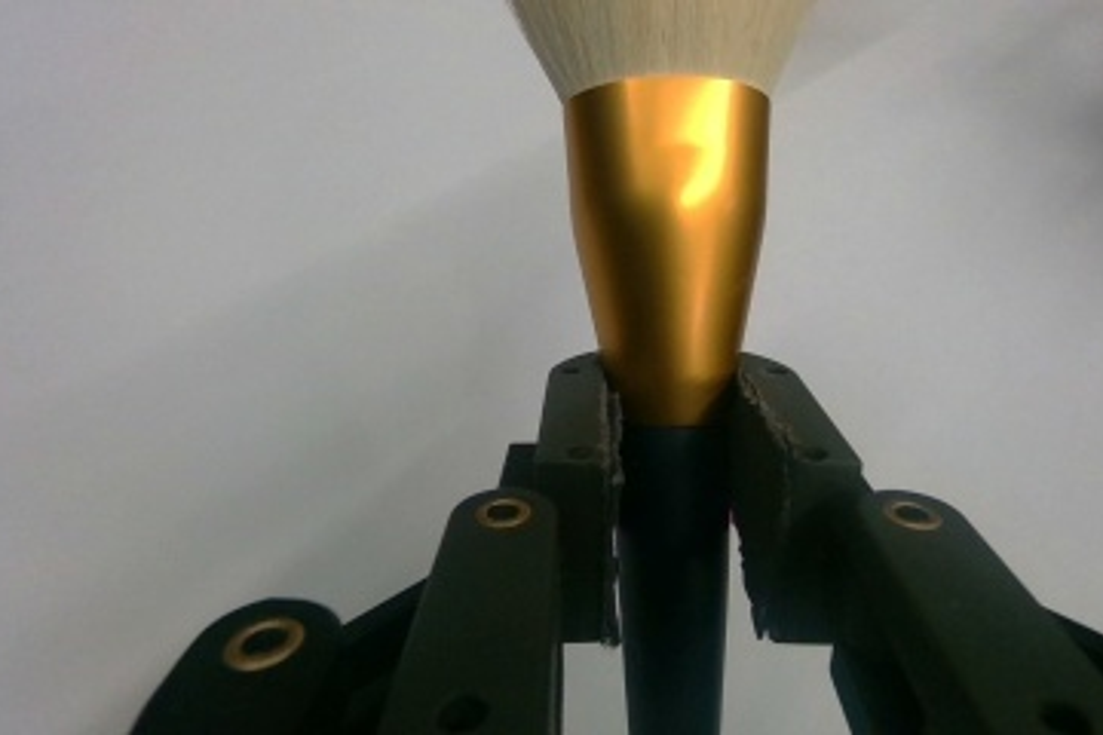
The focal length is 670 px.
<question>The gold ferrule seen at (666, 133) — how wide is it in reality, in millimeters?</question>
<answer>21</answer>
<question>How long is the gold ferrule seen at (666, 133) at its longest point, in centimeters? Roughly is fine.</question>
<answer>4</answer>
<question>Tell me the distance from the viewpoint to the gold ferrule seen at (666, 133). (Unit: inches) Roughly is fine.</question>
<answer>3</answer>
